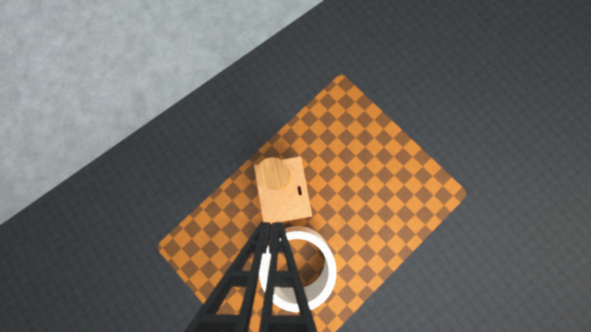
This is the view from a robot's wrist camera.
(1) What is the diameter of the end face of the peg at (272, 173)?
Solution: approximately 27mm
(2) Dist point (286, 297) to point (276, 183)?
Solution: approximately 175mm
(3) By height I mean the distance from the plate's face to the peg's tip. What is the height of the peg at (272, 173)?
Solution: approximately 65mm
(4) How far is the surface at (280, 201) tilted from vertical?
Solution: approximately 90°
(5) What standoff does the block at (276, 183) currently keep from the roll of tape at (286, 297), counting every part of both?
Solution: approximately 18mm
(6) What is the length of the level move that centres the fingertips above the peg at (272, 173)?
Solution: approximately 37mm
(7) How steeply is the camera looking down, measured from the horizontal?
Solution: approximately 83°
